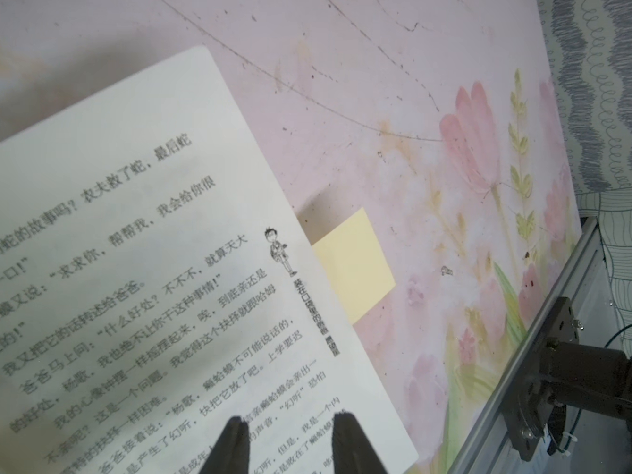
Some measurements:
Quick one: lateral offset from the jaws to the book near (91, 300)? 2.8 inches to the left.
Quick check: fingertips to the pale yellow sticky note near (349, 251), along the approach axis, how far? 3.6 inches.
Still short of the book near (91, 300) after the jaws advance 0.5 inches straight ahead? Answer yes or no. Yes.
